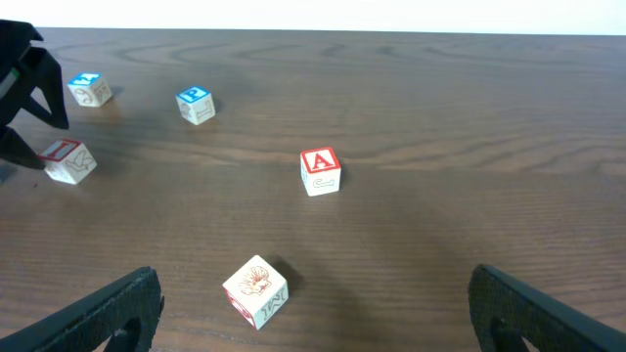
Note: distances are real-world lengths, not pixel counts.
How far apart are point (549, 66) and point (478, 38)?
0.119 m

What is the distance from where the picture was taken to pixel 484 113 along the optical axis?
384 mm

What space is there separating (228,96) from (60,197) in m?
0.213

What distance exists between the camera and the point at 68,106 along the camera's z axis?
0.398 metres

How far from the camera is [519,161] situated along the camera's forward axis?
0.326 meters

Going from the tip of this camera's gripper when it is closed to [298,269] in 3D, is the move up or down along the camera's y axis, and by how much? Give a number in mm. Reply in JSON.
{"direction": "down", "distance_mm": 38}

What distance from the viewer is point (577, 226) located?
27.0 cm

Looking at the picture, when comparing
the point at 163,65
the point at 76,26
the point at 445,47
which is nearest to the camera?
the point at 163,65

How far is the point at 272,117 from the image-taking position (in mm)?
379

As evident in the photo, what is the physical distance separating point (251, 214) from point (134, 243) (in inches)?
3.85

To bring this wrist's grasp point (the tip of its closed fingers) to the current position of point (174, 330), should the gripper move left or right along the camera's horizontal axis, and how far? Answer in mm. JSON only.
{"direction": "left", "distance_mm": 91}

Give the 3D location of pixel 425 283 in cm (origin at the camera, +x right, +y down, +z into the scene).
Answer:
(8.7, 8.1, 23.6)

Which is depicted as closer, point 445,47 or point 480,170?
point 480,170

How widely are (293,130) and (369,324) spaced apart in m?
0.219

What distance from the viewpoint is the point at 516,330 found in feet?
0.230

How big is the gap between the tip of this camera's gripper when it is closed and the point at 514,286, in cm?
5.4

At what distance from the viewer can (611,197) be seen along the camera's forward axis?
0.961 feet

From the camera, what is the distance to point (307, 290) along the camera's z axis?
9.14 inches

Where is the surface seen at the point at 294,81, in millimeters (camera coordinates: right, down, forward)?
(-21, -128, 437)

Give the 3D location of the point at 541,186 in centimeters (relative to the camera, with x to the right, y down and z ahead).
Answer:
(22.2, 1.1, 30.2)

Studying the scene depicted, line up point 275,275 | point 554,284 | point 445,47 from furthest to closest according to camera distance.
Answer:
1. point 445,47
2. point 554,284
3. point 275,275

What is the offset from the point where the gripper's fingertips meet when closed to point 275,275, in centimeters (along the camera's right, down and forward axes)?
(-2.3, 3.1, 11.4)

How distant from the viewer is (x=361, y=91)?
1.378 ft

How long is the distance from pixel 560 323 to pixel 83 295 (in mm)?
279

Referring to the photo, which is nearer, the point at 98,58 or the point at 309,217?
the point at 309,217

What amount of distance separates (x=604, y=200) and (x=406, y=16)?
0.408 m

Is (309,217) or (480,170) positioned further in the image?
(480,170)
